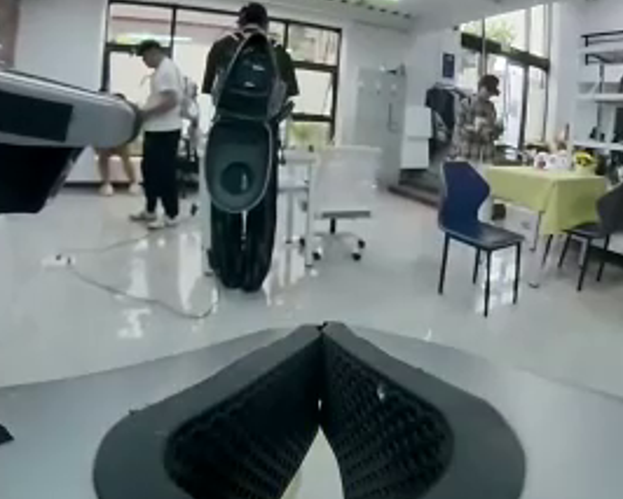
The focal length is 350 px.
What's the depth to the surface at (x=392, y=76), in metres?
The depth is 4.62 meters.
The surface at (x=493, y=350) nearer to the lens than the surface at (x=137, y=186)?
yes
Looking at this photo, what's the depth of the surface at (x=38, y=282), in metres?
It's 1.87 meters away.
How far off is the surface at (x=537, y=310) from whoever took this picture, in metres?
About 1.94 meters.
How far apart, point to point, are the surface at (x=392, y=76) and the surface at (x=172, y=336), in metres?
roughly 4.54 meters
How far apart are the surface at (x=537, y=310) and the surface at (x=137, y=186) in real space, point to point, in metres?
It comes to 4.36 meters.
Find the depth of the surface at (x=509, y=97). Report lengths in metres.
It's 4.70 meters away.
